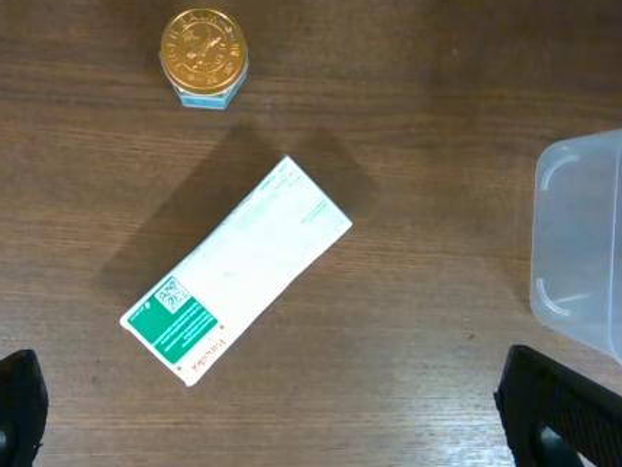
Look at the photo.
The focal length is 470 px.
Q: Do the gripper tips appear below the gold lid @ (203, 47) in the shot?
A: yes
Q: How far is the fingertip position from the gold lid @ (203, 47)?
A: 16.6 centimetres
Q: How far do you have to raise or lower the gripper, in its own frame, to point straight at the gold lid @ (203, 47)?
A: up by 4.3 centimetres
